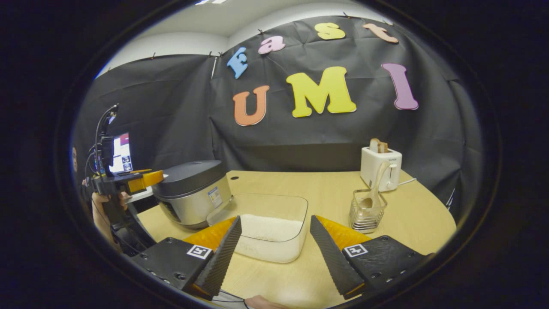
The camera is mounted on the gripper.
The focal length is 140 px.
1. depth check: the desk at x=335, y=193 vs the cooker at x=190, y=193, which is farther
That's the desk.
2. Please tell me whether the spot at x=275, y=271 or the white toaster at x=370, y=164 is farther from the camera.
The white toaster at x=370, y=164 is further.
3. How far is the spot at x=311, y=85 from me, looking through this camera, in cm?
Maybe 64.2cm.
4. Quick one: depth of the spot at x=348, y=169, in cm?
That's 70.7cm.
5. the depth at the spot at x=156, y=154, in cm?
93.0cm from the camera.
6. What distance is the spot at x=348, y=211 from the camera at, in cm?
I'd estimate 37.7cm.
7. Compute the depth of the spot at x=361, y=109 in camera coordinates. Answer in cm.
Maybe 55.4cm.
